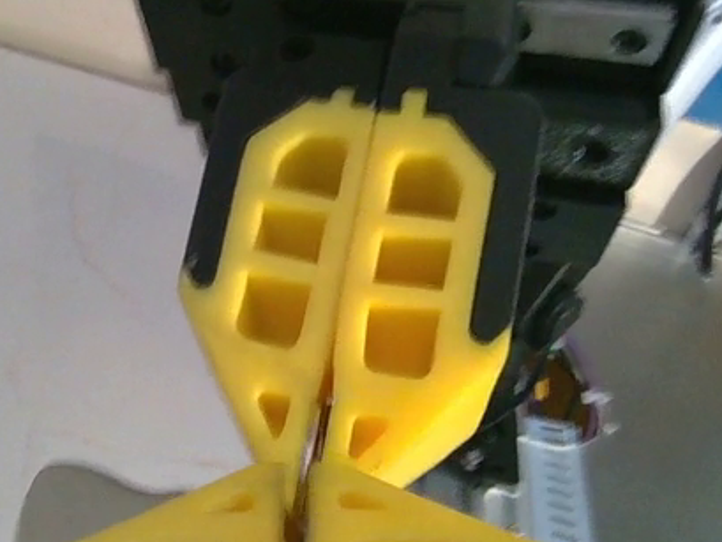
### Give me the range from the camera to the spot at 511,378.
50.1 cm.

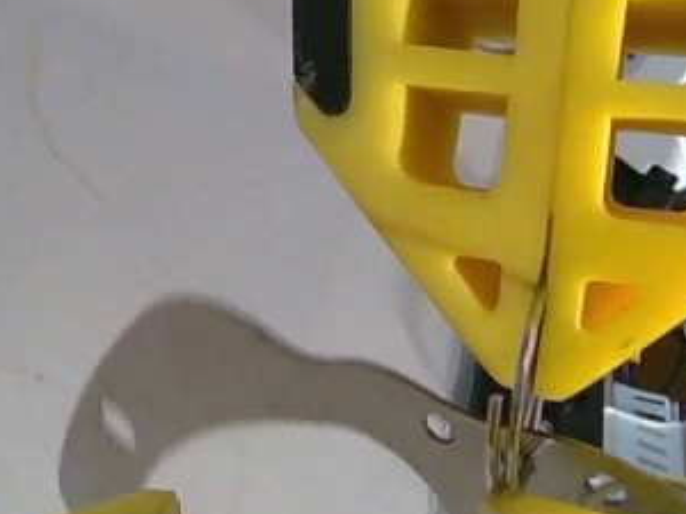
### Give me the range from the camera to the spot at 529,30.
7.7 cm.

